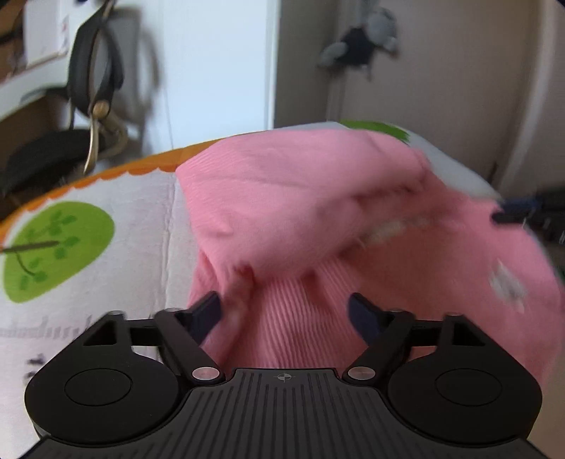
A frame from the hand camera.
What's the extra depth of the spot at (184, 141) beyond the spot at (222, 179)?
Approximately 59.9cm.
What's the extra depth of the spot at (223, 22) beyond the spot at (203, 204)?
Approximately 30.1cm.
Is it the spot at (161, 64) or the spot at (393, 262) that's farther from the camera?
The spot at (161, 64) sits farther back.
Quick one: depth of the spot at (202, 209)?
Maybe 19.6cm.
In the actual world, the spot at (223, 22) is how far from the spot at (161, 64)?
Roughly 26.6cm.
